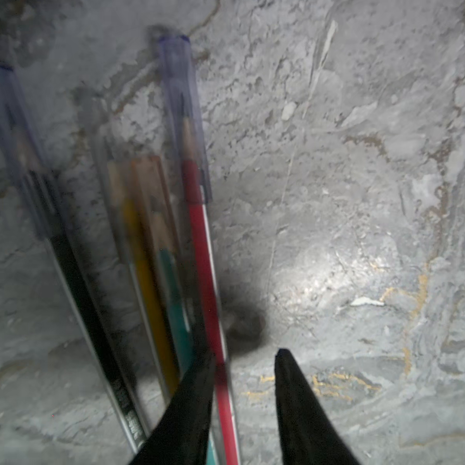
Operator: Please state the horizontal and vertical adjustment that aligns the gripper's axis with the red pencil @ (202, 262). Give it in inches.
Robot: Left by 0.6 in, up by 1.3 in.
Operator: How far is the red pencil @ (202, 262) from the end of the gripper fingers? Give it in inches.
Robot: 1.6 in.
